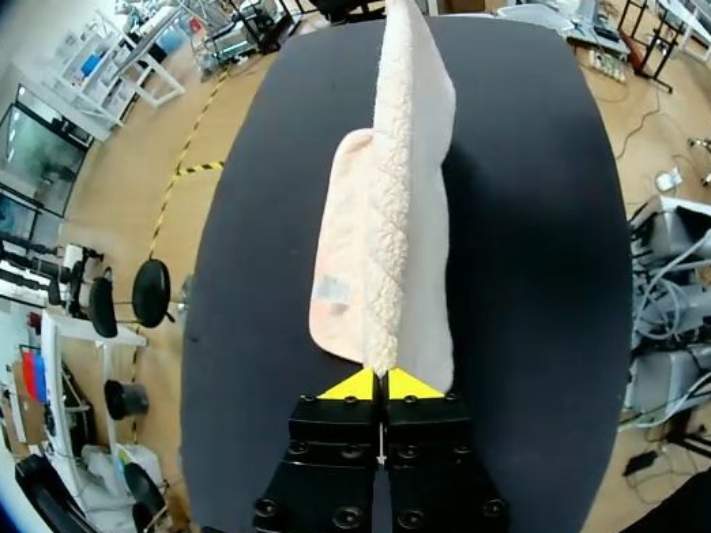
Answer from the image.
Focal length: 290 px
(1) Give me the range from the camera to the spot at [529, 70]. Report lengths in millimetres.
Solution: Approximately 349 mm.
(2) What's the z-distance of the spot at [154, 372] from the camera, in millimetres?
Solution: The camera is 1274 mm from the spot at [154, 372].
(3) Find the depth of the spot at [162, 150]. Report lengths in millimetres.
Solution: Its depth is about 1728 mm.
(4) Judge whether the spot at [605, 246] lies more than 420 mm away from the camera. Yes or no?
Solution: No
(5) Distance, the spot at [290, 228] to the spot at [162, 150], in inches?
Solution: My estimate is 82.8 in.
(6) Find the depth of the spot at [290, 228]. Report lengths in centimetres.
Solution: Somewhere near 39.8 cm.
